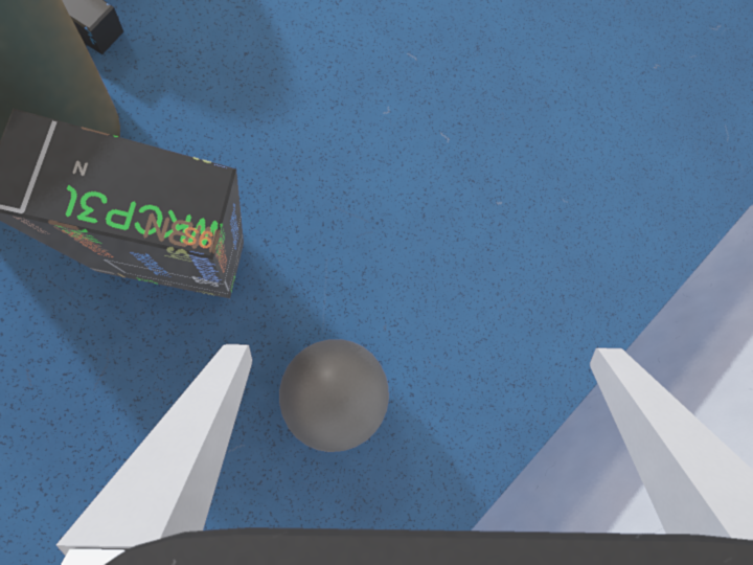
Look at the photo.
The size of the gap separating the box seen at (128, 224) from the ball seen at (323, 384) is 3.6 cm.
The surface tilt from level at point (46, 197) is 0°.
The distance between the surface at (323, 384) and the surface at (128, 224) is 8.0 cm.
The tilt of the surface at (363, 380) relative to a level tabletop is 26°.
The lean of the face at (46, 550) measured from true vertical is 90°.
